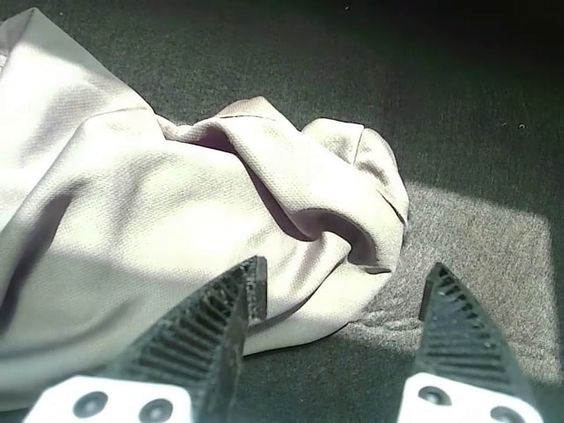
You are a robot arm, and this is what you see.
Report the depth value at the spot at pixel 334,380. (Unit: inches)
It's 9.7 in away.

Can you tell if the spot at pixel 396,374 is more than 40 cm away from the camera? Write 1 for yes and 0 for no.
0

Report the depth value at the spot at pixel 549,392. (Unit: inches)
Approximately 10.6 in.

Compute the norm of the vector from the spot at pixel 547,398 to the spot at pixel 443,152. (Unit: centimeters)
About 18.1 cm.

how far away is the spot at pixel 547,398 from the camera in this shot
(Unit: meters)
About 0.268 m from the camera.

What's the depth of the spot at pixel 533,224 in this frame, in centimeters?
That's 28.8 cm.

